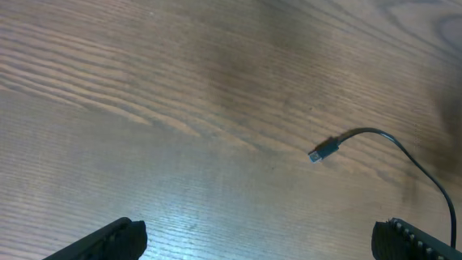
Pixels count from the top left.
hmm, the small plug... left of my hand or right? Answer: Right
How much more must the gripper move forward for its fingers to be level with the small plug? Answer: Approximately 24.0 cm
